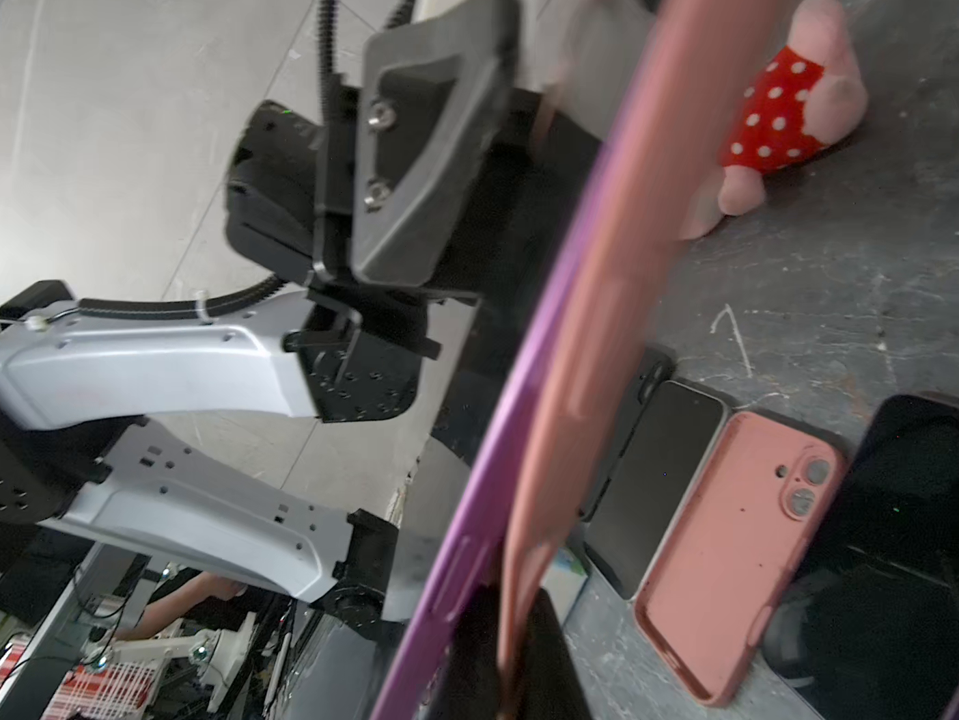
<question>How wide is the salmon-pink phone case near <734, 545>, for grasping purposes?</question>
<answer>7.4 cm</answer>
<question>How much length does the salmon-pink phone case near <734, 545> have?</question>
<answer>15.3 cm</answer>
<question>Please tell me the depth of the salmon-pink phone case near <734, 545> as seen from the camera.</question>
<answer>27.4 cm</answer>
